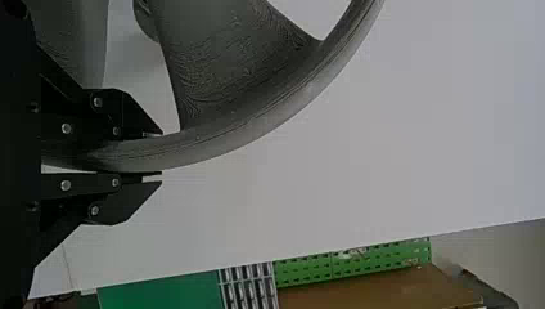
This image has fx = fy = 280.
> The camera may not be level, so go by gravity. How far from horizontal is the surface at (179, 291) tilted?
90°.
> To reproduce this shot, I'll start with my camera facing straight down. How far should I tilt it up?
8°.
